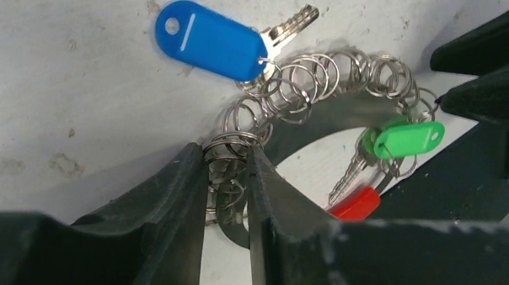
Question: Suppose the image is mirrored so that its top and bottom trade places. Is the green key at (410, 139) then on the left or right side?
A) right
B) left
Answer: A

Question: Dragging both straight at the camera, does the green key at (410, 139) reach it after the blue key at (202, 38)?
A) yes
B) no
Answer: A

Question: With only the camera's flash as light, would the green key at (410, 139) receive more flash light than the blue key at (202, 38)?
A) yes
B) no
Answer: B

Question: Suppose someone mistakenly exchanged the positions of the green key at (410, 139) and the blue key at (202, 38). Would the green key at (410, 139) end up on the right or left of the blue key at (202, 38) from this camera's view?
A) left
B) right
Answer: A

